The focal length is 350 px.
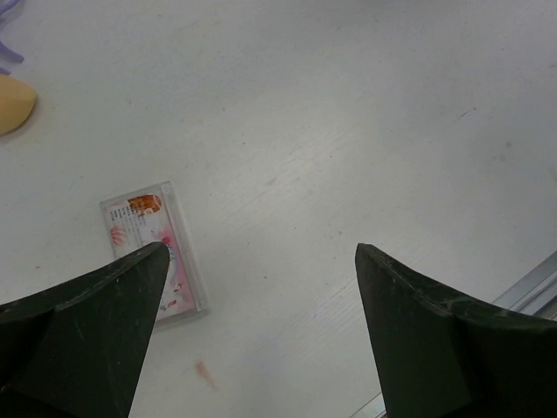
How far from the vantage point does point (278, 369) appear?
298 millimetres

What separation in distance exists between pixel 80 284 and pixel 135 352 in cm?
3.6

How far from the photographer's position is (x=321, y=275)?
31.1 cm

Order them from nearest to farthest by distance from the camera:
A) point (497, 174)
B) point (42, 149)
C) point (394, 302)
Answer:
point (394, 302)
point (42, 149)
point (497, 174)

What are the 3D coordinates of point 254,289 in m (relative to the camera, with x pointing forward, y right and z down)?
(0.306, -0.021, 0.071)

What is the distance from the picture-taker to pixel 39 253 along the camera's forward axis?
0.979 ft

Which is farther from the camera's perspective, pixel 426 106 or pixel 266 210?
pixel 426 106

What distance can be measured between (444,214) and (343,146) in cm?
11.5

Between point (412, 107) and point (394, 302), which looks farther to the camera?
point (412, 107)

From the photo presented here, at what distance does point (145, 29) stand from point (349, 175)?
9.57 inches

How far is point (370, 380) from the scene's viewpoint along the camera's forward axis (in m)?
0.301

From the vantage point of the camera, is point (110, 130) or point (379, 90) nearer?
point (110, 130)

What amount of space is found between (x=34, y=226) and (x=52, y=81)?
13.8 centimetres

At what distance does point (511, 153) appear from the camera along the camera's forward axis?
33.8 centimetres

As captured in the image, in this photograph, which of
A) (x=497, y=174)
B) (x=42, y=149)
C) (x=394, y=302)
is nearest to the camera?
(x=394, y=302)

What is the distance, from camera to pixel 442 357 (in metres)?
0.074

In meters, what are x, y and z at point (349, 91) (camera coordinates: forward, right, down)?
(0.337, 0.069, -0.114)

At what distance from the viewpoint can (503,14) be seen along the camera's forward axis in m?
0.358

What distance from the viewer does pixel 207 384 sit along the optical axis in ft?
0.960

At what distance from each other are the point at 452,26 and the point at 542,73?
103mm

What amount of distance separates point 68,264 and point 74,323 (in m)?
0.258

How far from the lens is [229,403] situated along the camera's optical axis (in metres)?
0.292

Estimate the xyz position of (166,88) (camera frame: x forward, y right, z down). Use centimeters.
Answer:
(32.6, -10.7, -11.5)
